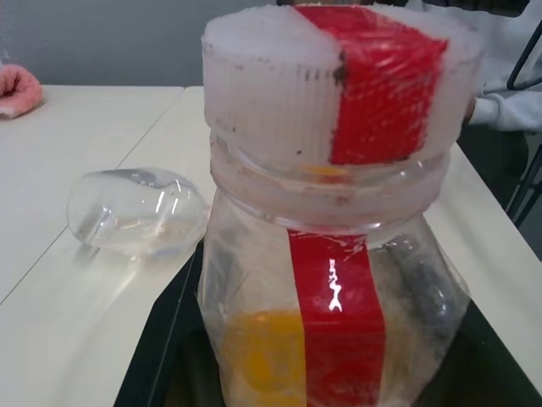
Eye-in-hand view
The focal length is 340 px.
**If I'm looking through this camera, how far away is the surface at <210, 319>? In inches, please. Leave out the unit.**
2.4

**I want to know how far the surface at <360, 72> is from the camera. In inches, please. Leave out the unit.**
2.5

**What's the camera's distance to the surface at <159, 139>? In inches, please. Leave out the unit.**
16.7

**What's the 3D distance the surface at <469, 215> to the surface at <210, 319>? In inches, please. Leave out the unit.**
12.2

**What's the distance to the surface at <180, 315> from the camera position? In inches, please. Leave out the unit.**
2.5

